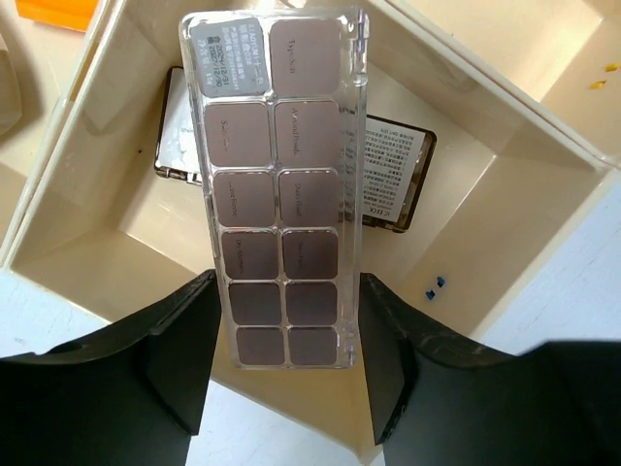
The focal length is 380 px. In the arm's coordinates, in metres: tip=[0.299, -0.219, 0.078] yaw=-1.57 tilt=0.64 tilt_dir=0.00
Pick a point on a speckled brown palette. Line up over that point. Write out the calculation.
Speckled brown palette: pixel (276, 184)
Going straight down, the gripper lands at: (289, 279)
Error right in the picture ≈ -0.002 m
Error up in the picture ≈ 0.039 m
Picture right, in the arm's axes = (cos(yaw), sin(yaw)) = (cos(-1.57), sin(-1.57)) = (0.001, -1.000)
Picture up, in the arm's axes = (-sin(yaw), cos(yaw)) = (1.000, 0.001)
Move = error right · picture right + error up · picture up = -0.002 · (0.001, -1.000) + 0.039 · (1.000, 0.001) = (0.039, 0.002) m
New position = tip + move = (0.299, -0.219) + (0.039, 0.002) = (0.338, -0.217) m
Length of the move = √(0.039² + 0.002²) = 0.039 m
Lined up already (within 0.02 m)? 0.039 ≥ 0.02, so no
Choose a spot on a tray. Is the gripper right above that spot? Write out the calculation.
Tray: pixel (524, 194)
Going straight down, the gripper lands at: (289, 279)
Error right in the picture ≈ 0.098 m
Error up in the picture ≈ 0.031 m
Picture right, in the arm's axes = (cos(yaw), sin(yaw)) = (cos(-1.57), sin(-1.57)) = (0.001, -1.000)
Picture up, in the arm's axes = (-sin(yaw), cos(yaw)) = (1.000, 0.001)
Move = error right · picture right + error up · picture up = 0.098 · (0.001, -1.000) + 0.031 · (1.000, 0.001) = (0.031, -0.098) m
New position = tip + move = (0.299, -0.219) + (0.031, -0.098) = (0.330, -0.317) m
Length of the move = √(0.031² + (-0.098)²) = 0.103 m
Lined up (within 0.02 m)? 0.103 ≥ 0.02, so no
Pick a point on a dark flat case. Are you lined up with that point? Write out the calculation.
Dark flat case: pixel (393, 175)
Going straight down, the gripper lands at: (289, 279)
Error right in the picture ≈ 0.049 m
Error up in the picture ≈ 0.036 m
Picture right, in the arm's axes = (cos(yaw), sin(yaw)) = (cos(-1.57), sin(-1.57)) = (0.001, -1.000)
Picture up, in the arm's axes = (-sin(yaw), cos(yaw)) = (1.000, 0.001)
Move = error right · picture right + error up · picture up = 0.049 · (0.001, -1.000) + 0.036 · (1.000, 0.001) = (0.036, -0.049) m
New position = tip + move = (0.299, -0.219) + (0.036, -0.049) = (0.335, -0.268) m
Length of the move = √(0.036² + (-0.049)²) = 0.061 m
Lined up (within 0.02 m)? 0.061 ≥ 0.02, so no
